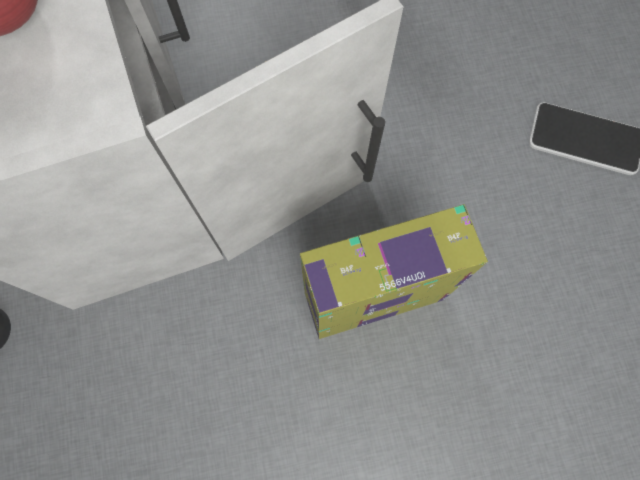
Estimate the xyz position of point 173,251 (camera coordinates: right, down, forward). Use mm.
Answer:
(-164, 13, 641)

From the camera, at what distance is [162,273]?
2.300 feet

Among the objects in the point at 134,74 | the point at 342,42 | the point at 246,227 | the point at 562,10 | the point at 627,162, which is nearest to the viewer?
the point at 342,42

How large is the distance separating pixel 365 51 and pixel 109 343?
0.471 metres

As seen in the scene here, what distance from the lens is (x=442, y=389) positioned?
2.253ft

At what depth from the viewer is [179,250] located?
645 mm

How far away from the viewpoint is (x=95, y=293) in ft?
2.244

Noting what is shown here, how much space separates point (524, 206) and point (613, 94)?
21.7 centimetres

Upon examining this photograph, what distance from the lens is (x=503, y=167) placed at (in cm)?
76.8

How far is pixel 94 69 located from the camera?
41.6 centimetres

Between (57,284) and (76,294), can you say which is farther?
(76,294)

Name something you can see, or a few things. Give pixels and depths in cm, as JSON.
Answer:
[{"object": "box", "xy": [390, 270], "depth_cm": 52.4}]

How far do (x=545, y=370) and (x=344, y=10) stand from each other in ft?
1.856

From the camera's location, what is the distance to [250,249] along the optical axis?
73.5 cm

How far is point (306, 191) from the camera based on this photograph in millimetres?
667

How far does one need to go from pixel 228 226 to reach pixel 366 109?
0.200 metres

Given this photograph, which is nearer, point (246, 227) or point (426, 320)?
point (246, 227)

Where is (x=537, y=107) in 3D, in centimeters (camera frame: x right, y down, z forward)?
(29.8, -18.2, 78.6)
